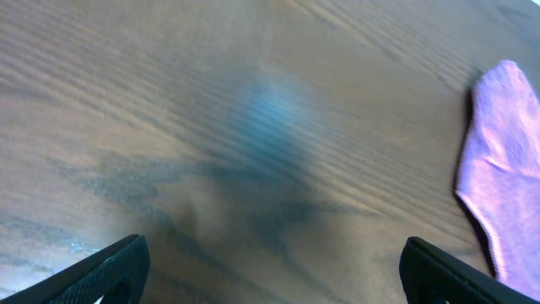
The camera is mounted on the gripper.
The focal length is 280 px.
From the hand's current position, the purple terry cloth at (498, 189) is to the right.
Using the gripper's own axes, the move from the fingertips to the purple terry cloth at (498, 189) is 236 mm to the right, 87 mm down and 167 mm forward.
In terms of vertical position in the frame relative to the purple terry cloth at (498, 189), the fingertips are further down.
